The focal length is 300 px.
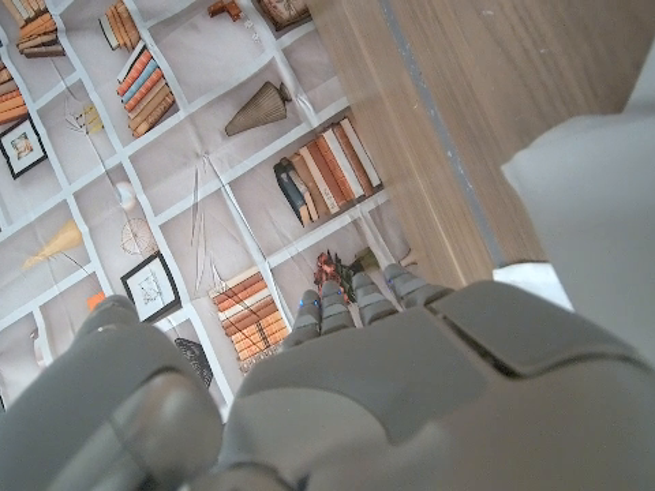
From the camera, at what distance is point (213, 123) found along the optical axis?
57.9 cm

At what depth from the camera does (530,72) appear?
182mm

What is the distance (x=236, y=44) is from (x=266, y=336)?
0.519 meters

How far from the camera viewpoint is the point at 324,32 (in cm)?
53.3

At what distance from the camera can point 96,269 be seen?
0.561 meters

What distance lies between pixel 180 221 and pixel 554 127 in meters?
0.559

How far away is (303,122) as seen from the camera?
57.1 centimetres

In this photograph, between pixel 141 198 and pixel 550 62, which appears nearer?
pixel 550 62

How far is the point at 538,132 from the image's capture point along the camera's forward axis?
0.637 feet

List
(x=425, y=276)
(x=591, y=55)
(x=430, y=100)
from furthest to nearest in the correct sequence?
(x=425, y=276), (x=430, y=100), (x=591, y=55)

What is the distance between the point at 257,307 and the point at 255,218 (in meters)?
0.151

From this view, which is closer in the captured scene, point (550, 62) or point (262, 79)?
point (550, 62)

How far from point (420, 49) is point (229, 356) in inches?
19.67

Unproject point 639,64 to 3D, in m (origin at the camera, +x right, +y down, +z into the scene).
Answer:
(0.120, -0.064, 0.135)

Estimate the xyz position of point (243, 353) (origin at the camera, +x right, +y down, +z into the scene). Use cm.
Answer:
(-15.4, 18.2, 53.3)

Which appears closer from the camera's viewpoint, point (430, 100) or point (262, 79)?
point (430, 100)

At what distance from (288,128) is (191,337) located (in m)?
0.404

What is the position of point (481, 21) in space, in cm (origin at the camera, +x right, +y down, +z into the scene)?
(9.1, -12.5, 19.9)

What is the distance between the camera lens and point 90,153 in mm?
585

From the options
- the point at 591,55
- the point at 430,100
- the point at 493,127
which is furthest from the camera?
the point at 430,100

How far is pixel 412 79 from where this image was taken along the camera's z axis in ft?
1.015

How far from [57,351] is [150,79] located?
0.542 m

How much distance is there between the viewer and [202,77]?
1.929 feet
